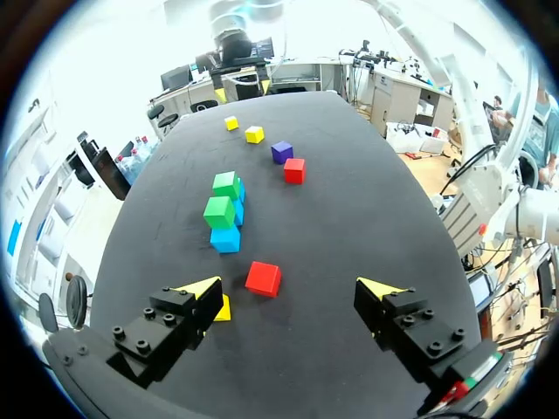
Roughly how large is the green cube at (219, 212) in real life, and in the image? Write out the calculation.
Actual size: about 4.1 cm
Endpoints: (219, 196), (219, 229)
Size in the image = 229 - 196 = 33 px
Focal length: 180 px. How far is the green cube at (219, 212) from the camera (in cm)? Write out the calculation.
Depth = focal length * actual size / size in the image = 180 * 4.1 / 33 = 22.4 cm
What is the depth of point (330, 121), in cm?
45.6
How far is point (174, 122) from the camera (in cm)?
200.4
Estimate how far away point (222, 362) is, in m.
0.149
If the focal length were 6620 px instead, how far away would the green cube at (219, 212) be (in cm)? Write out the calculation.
Depth = focal length * actual size / size in the image = 6620 * 4.1 / 33 = 822.5 cm
